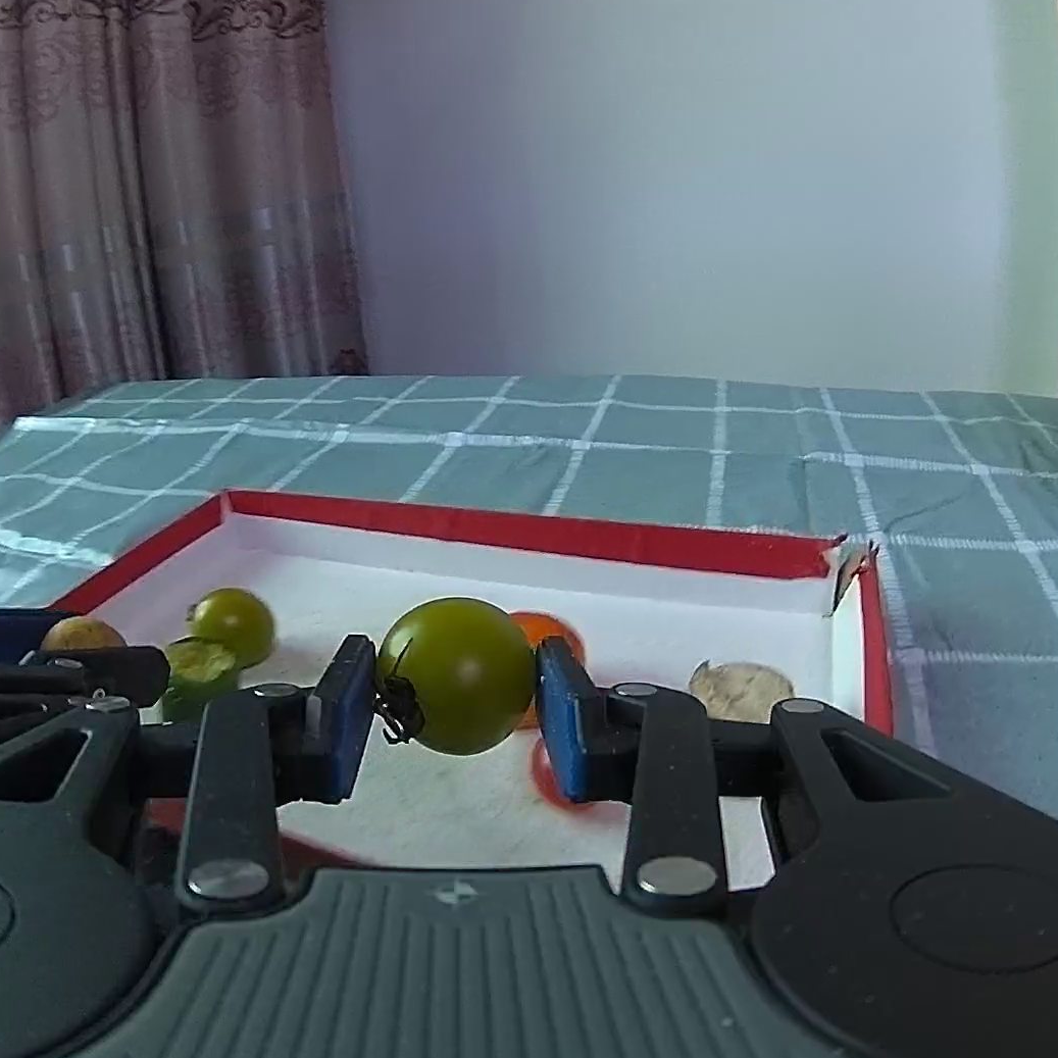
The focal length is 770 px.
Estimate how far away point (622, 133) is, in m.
1.066
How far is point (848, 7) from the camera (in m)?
0.800
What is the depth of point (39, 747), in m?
0.076
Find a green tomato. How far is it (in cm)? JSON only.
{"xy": [460, 675], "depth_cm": 13.1}
